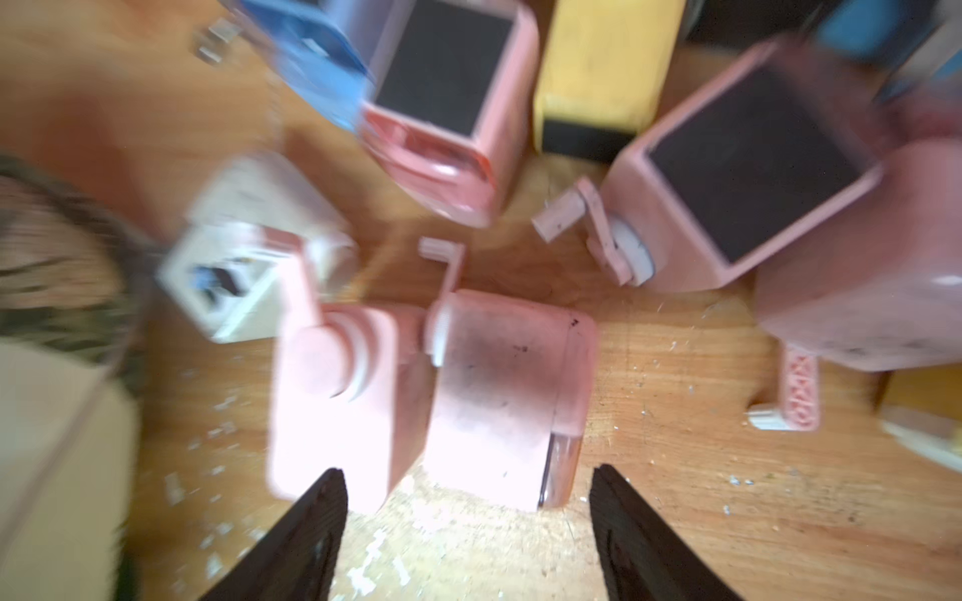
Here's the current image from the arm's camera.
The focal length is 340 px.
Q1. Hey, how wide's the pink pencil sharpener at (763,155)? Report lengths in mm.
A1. My estimate is 53 mm.

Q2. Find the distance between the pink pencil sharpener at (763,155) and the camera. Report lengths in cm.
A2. It's roughly 10.5 cm from the lens.

